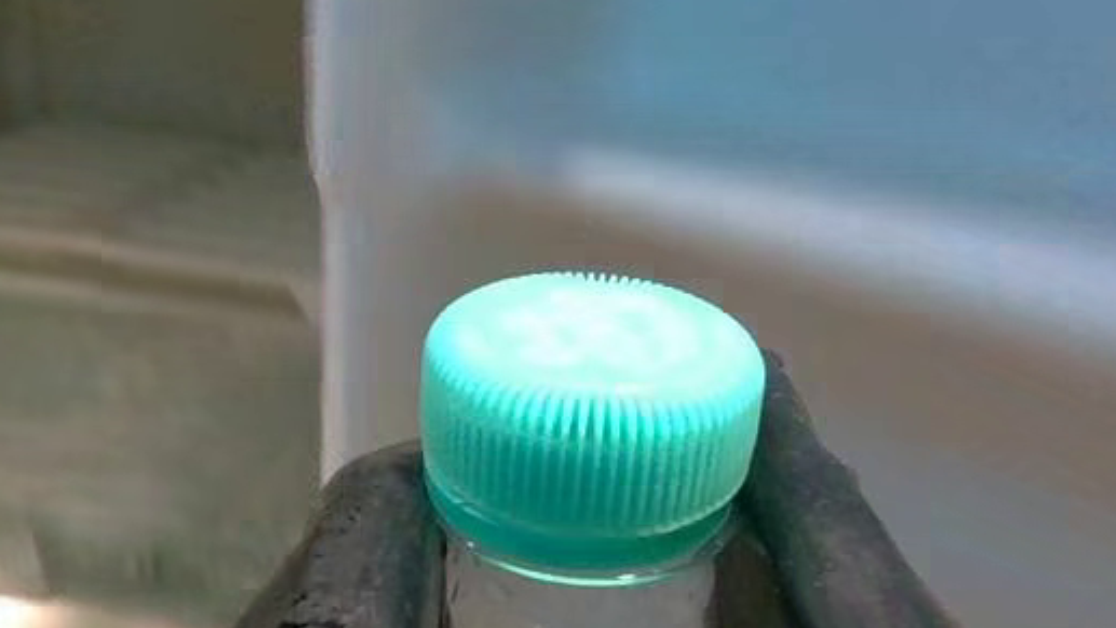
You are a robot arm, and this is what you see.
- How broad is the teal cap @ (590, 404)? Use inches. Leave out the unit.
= 1.1
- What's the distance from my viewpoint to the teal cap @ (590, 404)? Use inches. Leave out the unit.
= 2.7
